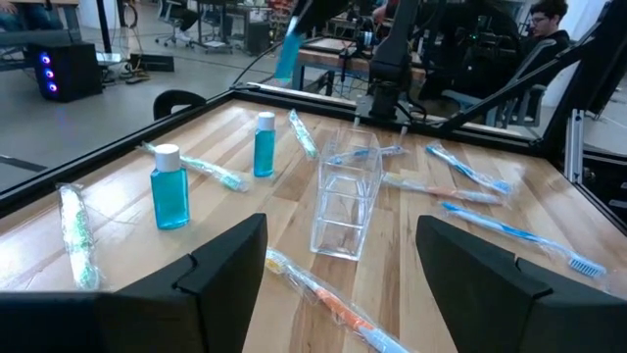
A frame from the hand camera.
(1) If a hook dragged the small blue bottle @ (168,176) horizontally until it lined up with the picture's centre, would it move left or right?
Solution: Right
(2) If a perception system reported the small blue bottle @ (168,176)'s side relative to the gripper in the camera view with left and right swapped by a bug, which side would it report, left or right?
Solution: Right
